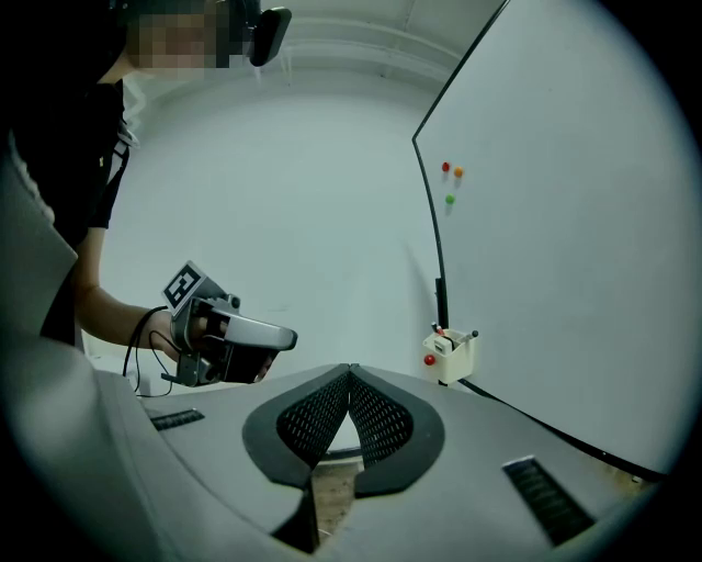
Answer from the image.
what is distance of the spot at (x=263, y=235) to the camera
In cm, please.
It's roughly 78.2cm from the lens.
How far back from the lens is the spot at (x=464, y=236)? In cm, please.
The spot at (x=464, y=236) sits about 38.7cm away.
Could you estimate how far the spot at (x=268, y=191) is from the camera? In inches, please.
Its depth is about 31.3in.
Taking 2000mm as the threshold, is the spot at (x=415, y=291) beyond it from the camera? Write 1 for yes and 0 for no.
0
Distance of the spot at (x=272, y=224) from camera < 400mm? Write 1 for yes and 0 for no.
0
